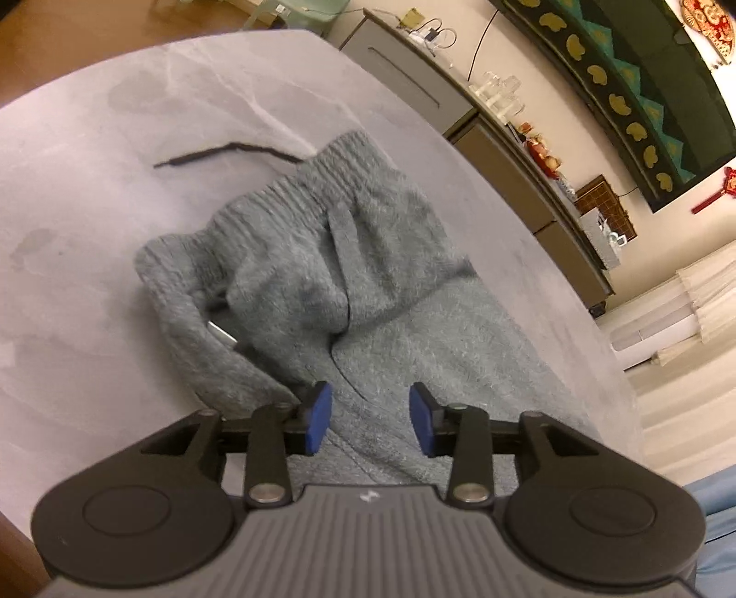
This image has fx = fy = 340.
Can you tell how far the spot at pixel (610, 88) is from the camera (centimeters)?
100.4 centimeters
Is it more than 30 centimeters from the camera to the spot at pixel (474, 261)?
yes
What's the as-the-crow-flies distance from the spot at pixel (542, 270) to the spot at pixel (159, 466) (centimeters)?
61.4 centimeters
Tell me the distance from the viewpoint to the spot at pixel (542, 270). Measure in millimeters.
550 millimeters
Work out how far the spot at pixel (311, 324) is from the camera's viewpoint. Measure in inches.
7.0 inches
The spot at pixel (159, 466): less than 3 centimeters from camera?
no
